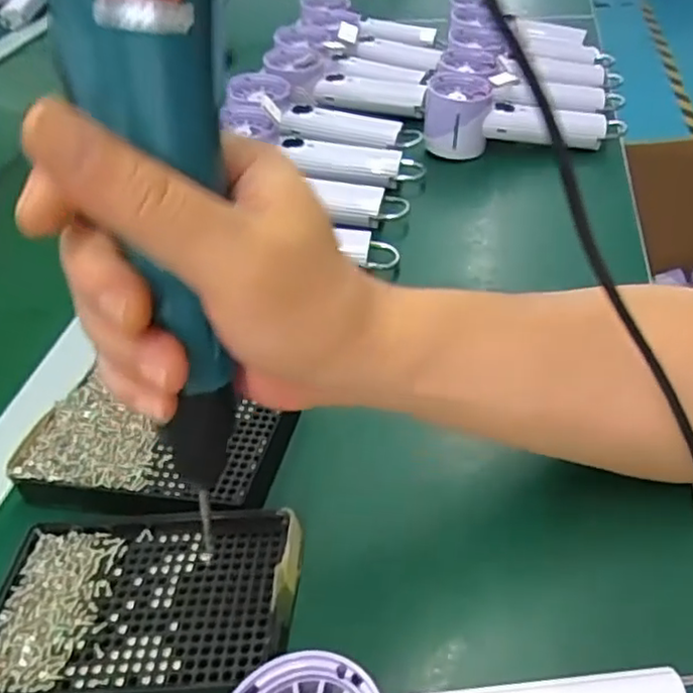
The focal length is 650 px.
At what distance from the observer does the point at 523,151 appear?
634mm

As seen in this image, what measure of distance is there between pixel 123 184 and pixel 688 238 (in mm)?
1454

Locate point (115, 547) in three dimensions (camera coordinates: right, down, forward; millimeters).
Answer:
(-116, 105, 358)

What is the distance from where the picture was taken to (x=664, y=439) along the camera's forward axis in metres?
0.297

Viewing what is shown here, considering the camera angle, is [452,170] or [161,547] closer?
[161,547]

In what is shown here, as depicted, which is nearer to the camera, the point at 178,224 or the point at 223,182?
the point at 178,224

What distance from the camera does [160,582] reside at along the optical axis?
339mm

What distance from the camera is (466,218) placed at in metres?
0.571

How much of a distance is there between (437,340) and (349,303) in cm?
5.0

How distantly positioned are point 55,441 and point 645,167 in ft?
4.119

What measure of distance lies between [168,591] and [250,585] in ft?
0.131

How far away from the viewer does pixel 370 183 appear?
0.613m

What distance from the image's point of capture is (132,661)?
0.311 metres

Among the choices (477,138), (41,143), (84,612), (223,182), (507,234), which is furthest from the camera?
(477,138)

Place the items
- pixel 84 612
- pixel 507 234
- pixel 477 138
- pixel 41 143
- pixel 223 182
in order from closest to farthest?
1. pixel 41 143
2. pixel 223 182
3. pixel 84 612
4. pixel 507 234
5. pixel 477 138

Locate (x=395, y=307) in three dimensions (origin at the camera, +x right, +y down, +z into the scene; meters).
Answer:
(0.020, -0.015, 0.246)

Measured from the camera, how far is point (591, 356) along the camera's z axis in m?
0.282

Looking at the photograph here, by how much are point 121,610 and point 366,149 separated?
458mm

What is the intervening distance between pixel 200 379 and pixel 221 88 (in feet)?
0.317

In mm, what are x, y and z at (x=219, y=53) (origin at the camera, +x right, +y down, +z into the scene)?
(-35, -85, 203)

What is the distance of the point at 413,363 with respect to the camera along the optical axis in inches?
10.07

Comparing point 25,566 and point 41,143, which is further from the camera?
point 25,566

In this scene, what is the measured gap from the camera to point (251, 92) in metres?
0.699
